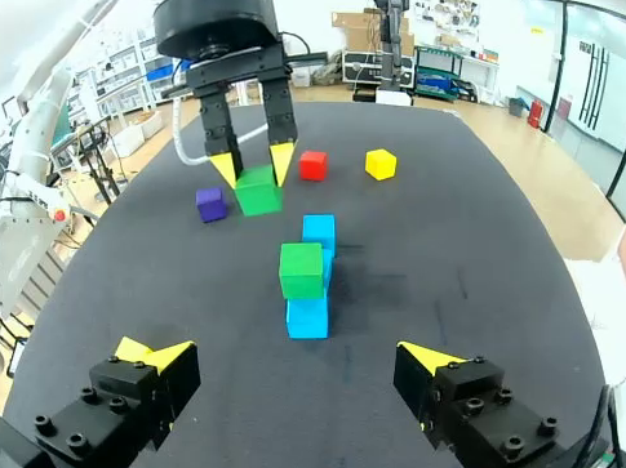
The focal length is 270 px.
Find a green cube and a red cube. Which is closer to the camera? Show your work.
Green cube: pixel (302, 259), depth ≈ 19.0 cm
Red cube: pixel (314, 160), depth ≈ 34.4 cm
Depths: 19.0 < 34.4
Closer: green cube
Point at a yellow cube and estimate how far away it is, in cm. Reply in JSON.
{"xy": [380, 164], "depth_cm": 34.3}
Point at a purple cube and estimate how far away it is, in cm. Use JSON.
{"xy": [211, 203], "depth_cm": 30.0}
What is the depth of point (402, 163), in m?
0.388
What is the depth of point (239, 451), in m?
0.149
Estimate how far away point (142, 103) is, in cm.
343.8
